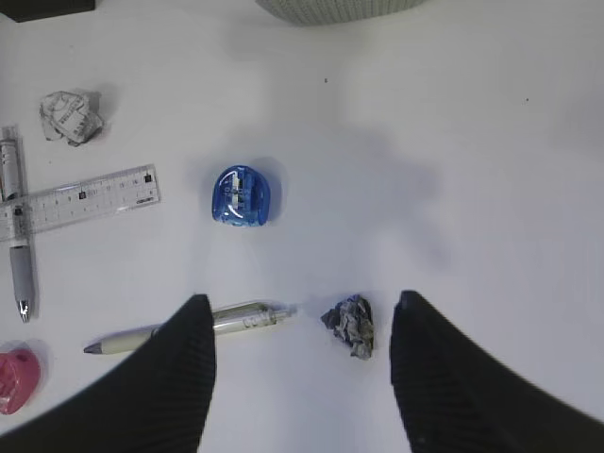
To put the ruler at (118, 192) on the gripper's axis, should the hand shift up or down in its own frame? Go down.
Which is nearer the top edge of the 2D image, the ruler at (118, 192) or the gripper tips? The ruler at (118, 192) is closer to the top edge than the gripper tips.
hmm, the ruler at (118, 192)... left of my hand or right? Left, no doubt.
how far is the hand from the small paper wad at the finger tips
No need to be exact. Roughly 280 millimetres.
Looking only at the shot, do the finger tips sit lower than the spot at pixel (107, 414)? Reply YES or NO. NO.
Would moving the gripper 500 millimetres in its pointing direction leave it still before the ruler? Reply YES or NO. NO
